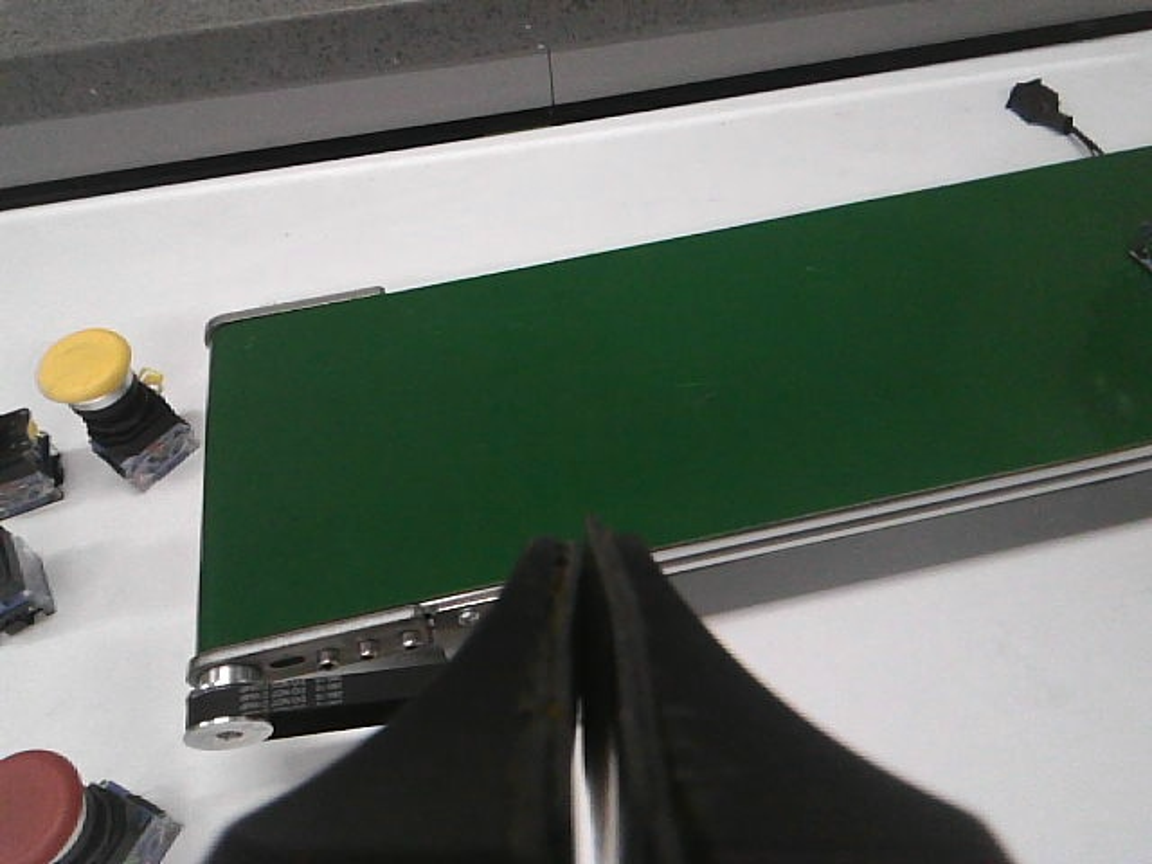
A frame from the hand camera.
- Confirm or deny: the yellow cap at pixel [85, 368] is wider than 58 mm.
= no
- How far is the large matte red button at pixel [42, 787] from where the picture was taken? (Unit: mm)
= 271
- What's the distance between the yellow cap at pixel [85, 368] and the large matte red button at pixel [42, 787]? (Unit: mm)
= 169
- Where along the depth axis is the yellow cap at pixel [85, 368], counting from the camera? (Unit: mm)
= 369
